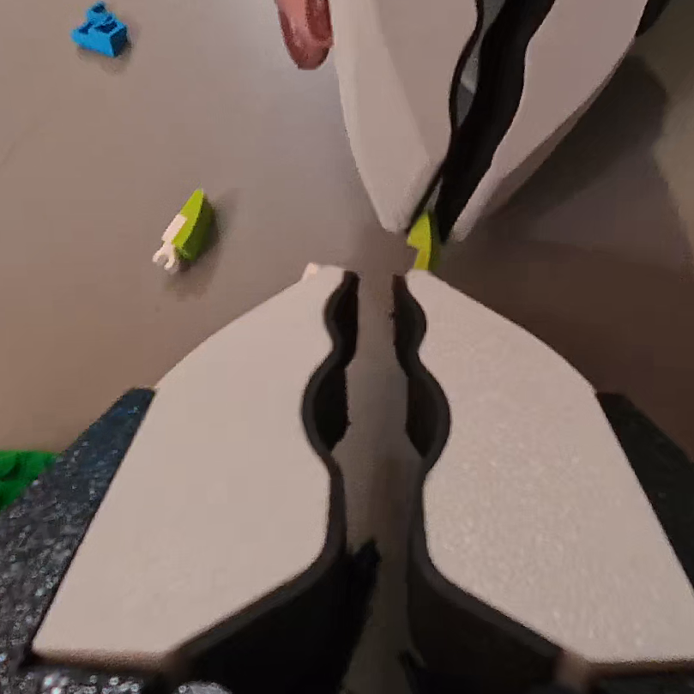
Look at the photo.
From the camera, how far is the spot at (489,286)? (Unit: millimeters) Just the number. 164
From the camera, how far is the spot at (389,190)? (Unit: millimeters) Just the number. 138
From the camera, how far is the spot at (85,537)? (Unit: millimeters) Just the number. 76
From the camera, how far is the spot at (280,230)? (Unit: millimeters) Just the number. 181
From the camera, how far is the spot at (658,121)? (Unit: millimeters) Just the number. 169
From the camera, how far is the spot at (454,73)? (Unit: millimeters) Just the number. 125
